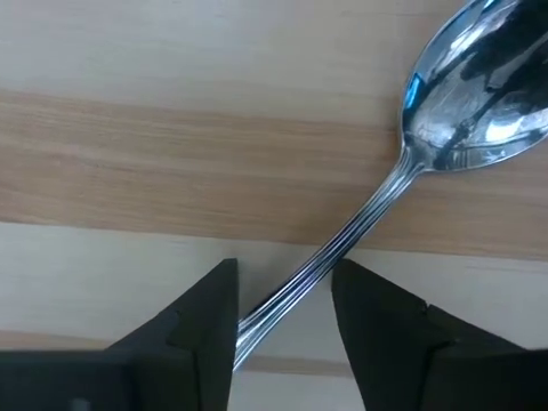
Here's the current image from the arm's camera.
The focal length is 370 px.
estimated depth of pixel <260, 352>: 12.3 cm.
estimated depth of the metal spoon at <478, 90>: 9.9 cm.
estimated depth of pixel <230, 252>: 11.5 cm.
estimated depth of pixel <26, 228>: 11.0 cm.
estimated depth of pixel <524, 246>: 11.9 cm.
